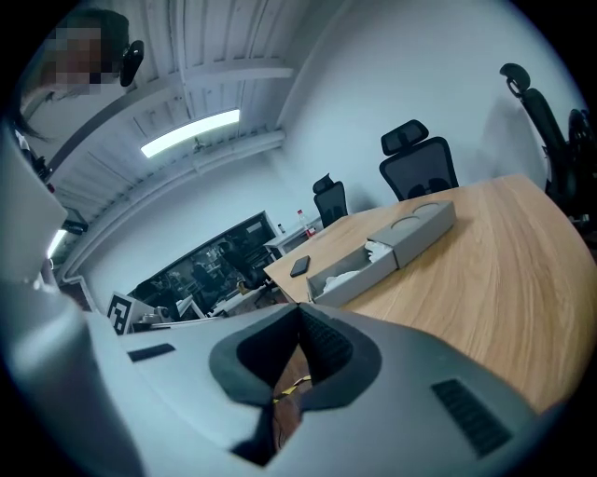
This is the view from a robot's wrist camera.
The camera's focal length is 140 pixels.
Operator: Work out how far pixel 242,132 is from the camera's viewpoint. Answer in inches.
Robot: ~95.0 in
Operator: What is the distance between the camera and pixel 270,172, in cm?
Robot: ~291.3 cm
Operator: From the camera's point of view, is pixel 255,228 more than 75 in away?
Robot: Yes
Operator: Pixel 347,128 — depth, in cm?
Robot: ~140.7 cm
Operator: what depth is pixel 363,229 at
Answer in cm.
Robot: ~66.0 cm
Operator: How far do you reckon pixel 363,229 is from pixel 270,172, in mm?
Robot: ~2791 mm
